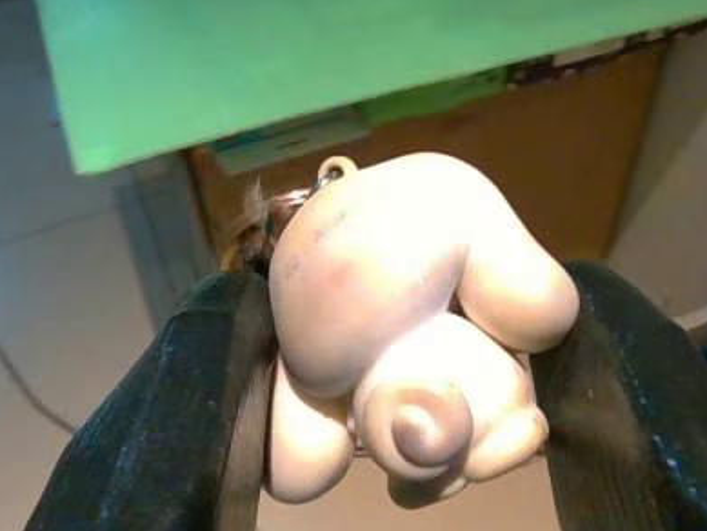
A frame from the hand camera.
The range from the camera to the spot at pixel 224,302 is 8 cm.
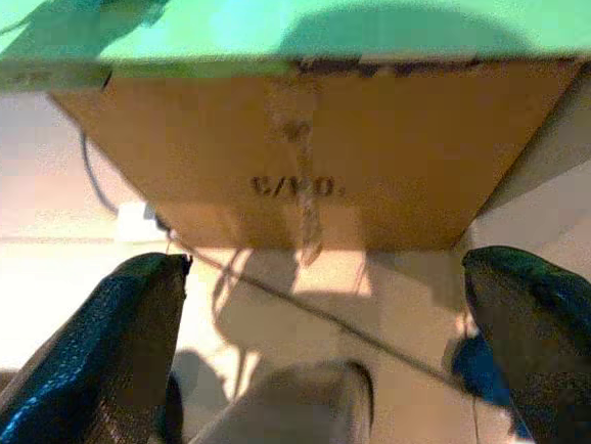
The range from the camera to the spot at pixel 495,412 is 64 cm.
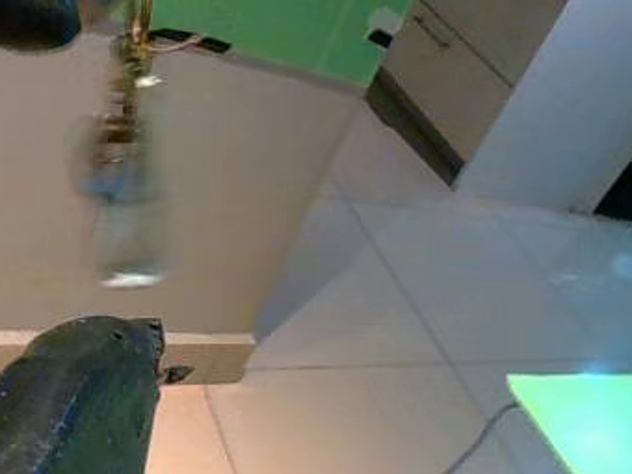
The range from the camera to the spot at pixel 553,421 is 51 cm.
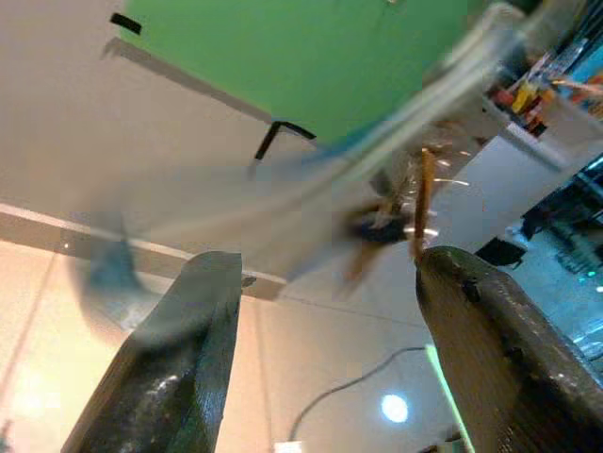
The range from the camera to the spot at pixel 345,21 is 68 cm.
